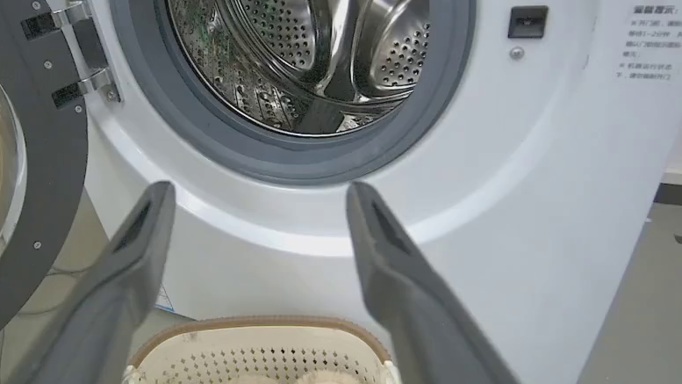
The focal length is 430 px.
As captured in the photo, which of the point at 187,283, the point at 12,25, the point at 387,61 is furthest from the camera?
the point at 387,61

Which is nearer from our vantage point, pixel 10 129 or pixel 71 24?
pixel 10 129

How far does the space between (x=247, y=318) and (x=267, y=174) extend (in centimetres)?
18.6

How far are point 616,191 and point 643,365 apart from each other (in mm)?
420

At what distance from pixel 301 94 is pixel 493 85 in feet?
1.587

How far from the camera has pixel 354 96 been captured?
0.782m

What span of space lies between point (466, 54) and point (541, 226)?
0.507 ft

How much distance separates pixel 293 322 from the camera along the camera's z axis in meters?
0.525

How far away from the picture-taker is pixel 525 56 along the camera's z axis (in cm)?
33.1

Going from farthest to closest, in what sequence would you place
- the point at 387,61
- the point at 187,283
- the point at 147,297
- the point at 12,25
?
1. the point at 387,61
2. the point at 187,283
3. the point at 12,25
4. the point at 147,297

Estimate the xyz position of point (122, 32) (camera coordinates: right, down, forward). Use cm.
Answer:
(-22.5, -16.6, 40.7)

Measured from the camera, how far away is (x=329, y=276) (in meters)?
0.505

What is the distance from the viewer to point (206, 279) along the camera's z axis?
589mm

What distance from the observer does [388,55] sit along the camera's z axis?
0.720 m

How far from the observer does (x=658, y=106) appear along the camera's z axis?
31.3cm

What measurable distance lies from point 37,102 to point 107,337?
41.1 cm

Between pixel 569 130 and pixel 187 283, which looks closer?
pixel 569 130

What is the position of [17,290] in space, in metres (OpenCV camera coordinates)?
(-0.329, 0.104, 0.390)

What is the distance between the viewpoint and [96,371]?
6.4 centimetres

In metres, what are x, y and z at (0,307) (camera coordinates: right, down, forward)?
(-0.338, 0.119, 0.377)

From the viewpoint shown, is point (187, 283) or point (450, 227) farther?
point (187, 283)

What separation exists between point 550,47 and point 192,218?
0.407 m

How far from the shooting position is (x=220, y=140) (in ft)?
1.539
